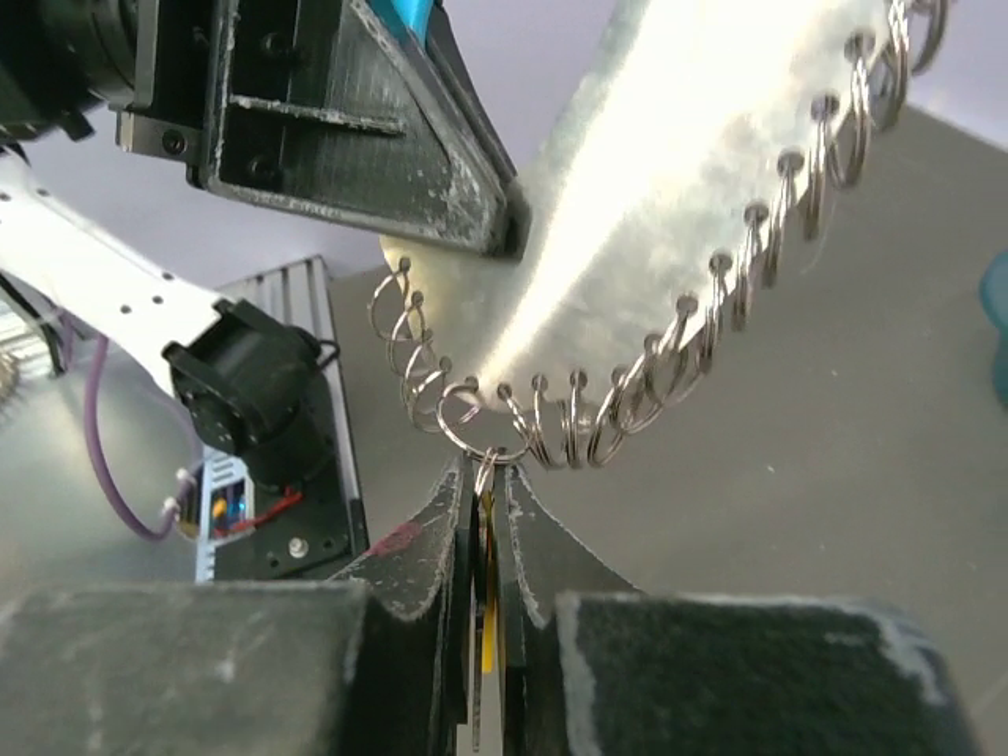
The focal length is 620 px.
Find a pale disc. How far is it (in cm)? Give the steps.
Position in the image: (690, 103)
Edges: (573, 96), (733, 255)
Size in the image = sqrt((733 - 573)^2 + (255 - 96)^2) = 226 px
True size ≈ 4.6 cm
Distance from the camera = focal length * true size / size in the image = 620 * 4.6 / 226 = 12.6 cm
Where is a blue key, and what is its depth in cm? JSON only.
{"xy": [996, 279], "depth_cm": 40.0}
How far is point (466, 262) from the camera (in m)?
0.142
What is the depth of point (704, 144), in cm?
11.7
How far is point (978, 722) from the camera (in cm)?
30.9
